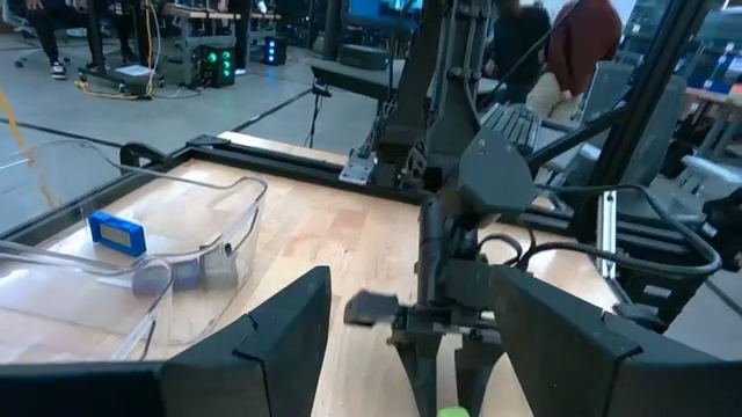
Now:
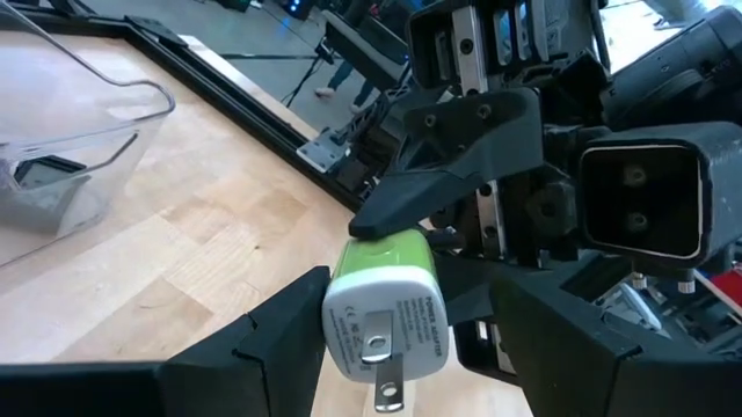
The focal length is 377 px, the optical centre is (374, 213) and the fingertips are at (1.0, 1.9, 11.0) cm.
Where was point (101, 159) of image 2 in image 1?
[243, 235]
